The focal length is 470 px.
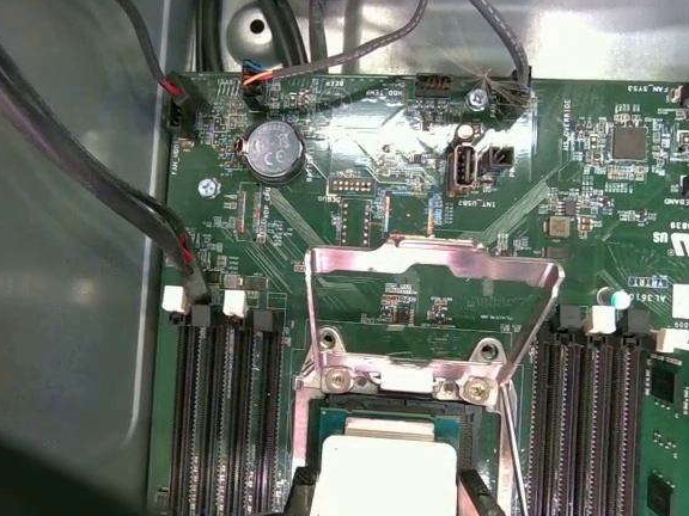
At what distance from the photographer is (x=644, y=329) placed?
143mm

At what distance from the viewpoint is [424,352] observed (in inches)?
6.47

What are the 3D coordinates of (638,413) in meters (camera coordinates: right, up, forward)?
(0.095, -0.051, 0.154)

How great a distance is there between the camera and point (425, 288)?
165 millimetres

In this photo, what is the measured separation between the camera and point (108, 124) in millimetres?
139

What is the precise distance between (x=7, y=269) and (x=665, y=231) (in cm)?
19.4

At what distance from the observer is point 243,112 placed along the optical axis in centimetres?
17.3

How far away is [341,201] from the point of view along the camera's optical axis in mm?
169

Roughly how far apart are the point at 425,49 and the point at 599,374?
0.132 metres

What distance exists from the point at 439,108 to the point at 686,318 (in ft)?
0.359

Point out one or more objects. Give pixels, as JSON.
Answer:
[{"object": "cpu cover", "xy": [425, 253]}]

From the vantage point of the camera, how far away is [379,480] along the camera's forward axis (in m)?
0.135

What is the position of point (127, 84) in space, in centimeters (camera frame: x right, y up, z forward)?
(-6.9, 5.5, 14.8)

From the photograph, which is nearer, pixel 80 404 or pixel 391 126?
pixel 80 404

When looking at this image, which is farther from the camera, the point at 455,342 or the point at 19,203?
the point at 455,342

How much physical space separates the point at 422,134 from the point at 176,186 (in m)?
0.091

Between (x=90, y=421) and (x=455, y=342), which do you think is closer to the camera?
(x=90, y=421)

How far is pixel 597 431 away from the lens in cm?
15.6
